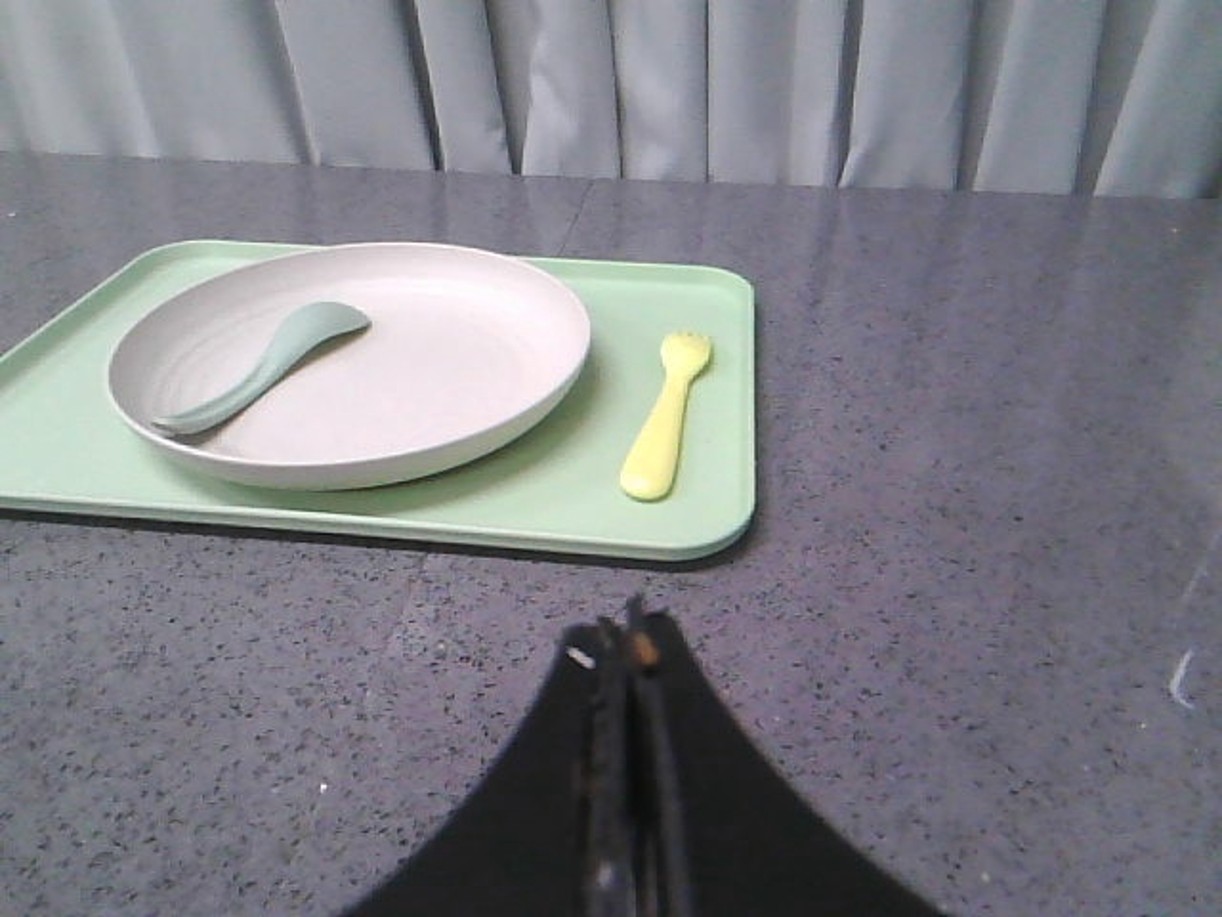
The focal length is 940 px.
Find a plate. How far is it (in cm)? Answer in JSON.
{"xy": [472, 348], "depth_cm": 49.9}
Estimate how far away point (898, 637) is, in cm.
33.6
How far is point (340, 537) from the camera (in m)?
0.384
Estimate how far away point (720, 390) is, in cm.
47.1
